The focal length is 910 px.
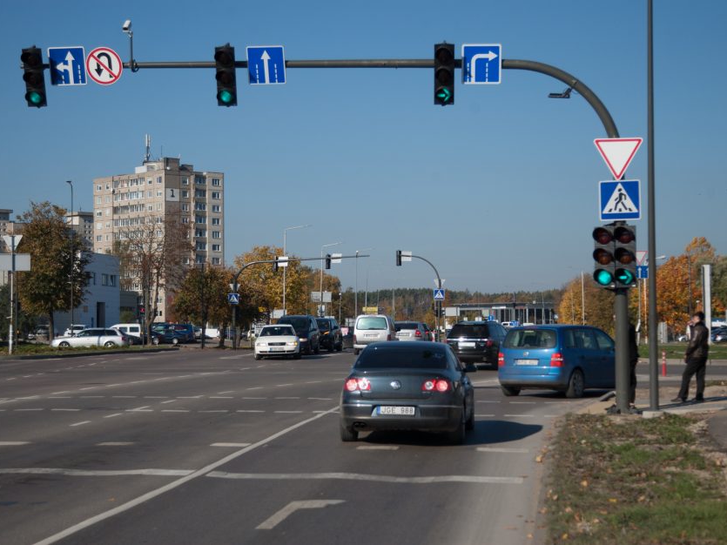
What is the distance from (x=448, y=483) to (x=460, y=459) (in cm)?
185

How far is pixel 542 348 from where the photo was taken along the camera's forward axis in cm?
2050

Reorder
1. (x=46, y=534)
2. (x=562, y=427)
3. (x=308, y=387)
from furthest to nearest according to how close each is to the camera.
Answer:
(x=308, y=387) → (x=562, y=427) → (x=46, y=534)

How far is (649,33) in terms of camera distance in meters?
15.6

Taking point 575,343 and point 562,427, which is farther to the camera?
point 575,343

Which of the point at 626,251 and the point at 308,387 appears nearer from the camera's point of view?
the point at 626,251

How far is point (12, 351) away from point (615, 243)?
37.8 meters

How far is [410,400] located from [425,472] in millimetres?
1789

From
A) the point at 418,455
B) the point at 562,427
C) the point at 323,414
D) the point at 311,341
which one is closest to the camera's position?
the point at 418,455

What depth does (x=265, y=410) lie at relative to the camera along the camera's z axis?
1811 centimetres

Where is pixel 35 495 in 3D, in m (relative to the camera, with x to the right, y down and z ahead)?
(-3.38, 2.30, 9.30)

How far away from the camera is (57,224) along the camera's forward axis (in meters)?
58.3

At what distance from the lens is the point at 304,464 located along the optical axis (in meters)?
11.3

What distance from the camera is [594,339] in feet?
70.6

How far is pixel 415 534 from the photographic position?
25.0 ft

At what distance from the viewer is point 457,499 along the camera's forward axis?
9.13m

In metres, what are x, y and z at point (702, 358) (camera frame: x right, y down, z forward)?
(6.84, 1.73, 18.47)

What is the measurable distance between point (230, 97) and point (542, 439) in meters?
7.80

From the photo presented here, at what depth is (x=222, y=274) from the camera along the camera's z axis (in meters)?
64.9

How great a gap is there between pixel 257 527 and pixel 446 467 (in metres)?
3.91

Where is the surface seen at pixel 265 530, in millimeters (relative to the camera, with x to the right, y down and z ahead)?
(-827, 2189, 7690)

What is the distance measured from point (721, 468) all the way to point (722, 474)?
0.33 meters

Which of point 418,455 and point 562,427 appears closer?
point 418,455
